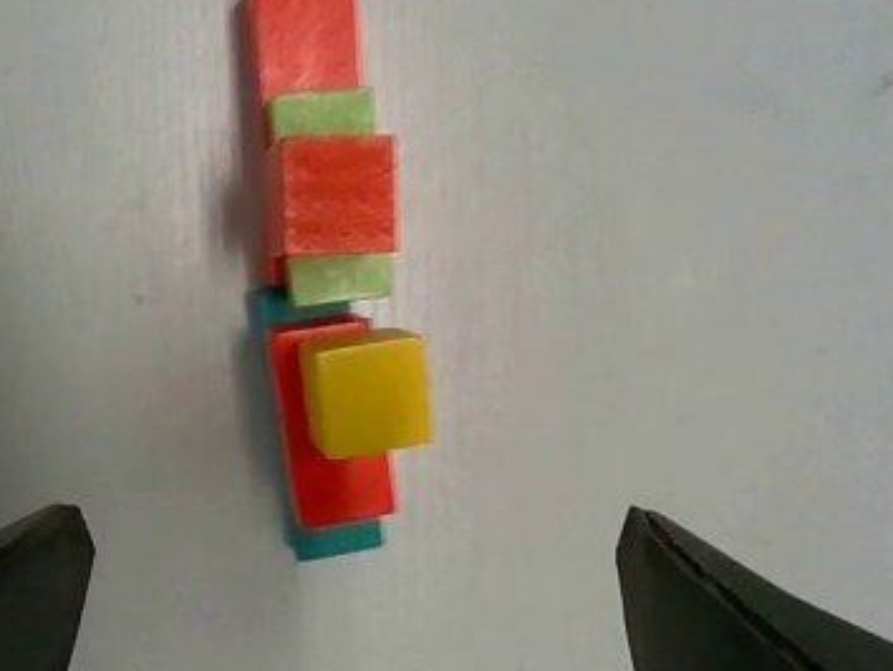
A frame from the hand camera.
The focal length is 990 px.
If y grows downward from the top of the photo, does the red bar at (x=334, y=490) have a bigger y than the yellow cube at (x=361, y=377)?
Yes
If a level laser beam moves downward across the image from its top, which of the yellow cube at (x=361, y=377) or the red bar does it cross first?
The yellow cube
